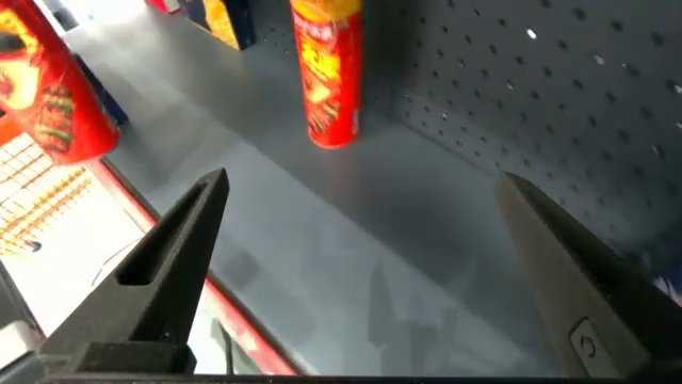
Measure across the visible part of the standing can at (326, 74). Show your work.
Physical size ~ 6.1 cm
Endpoints: (301, 74), (360, 74)
Apparent size = 360 - 301 = 59 px
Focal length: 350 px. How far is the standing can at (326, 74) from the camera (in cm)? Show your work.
Depth = focal length * physical size / apparent size = 350 * 6.1 / 59 = 36.2 cm
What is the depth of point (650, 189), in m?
0.312
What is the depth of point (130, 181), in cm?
44.4
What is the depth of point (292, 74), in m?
0.548
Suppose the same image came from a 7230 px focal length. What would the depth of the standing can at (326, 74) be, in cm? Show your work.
Depth = focal length * physical size / apparent size = 7230 * 6.1 / 59 = 747.5 cm
